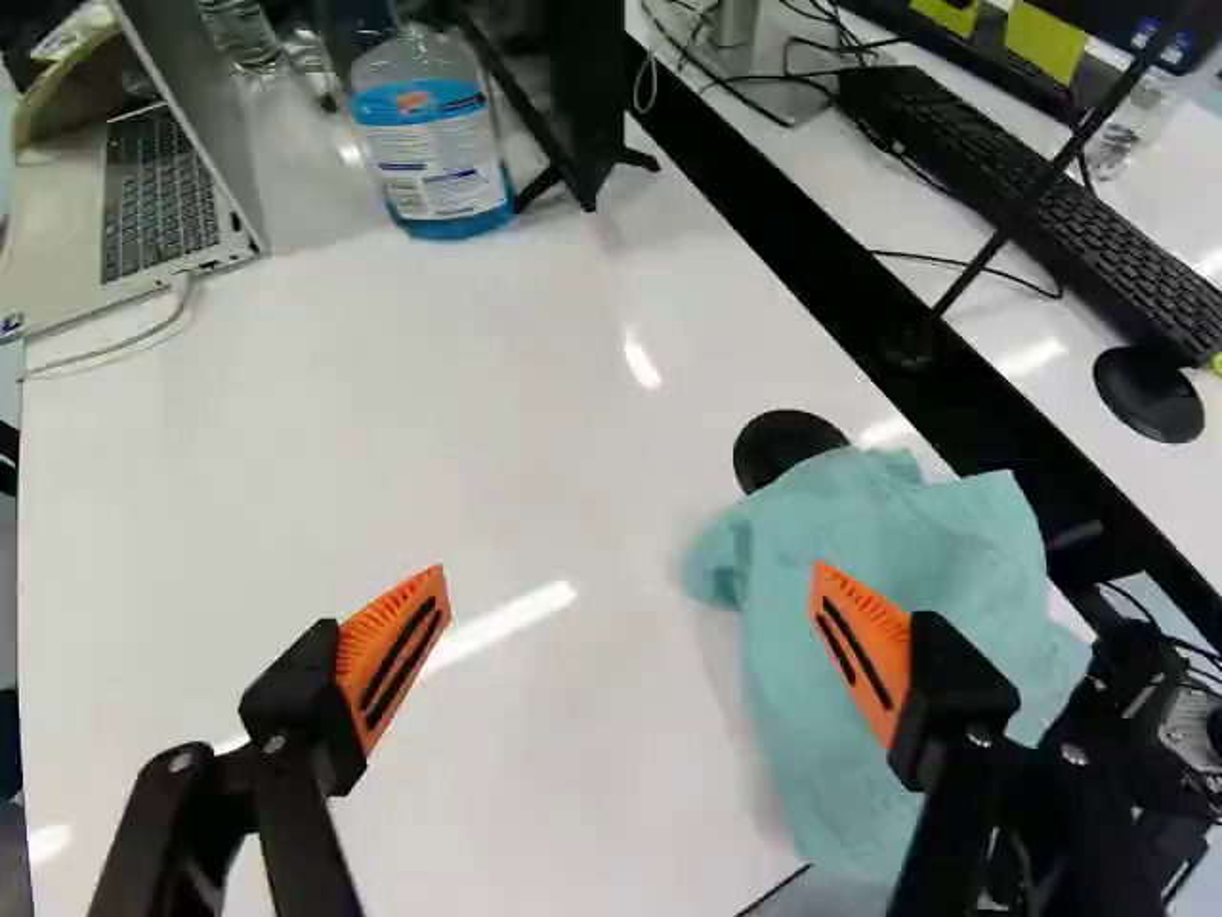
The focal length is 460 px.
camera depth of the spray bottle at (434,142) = 335 mm
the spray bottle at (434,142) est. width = 95 mm
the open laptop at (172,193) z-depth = 413 mm
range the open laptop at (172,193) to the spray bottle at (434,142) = 292 mm
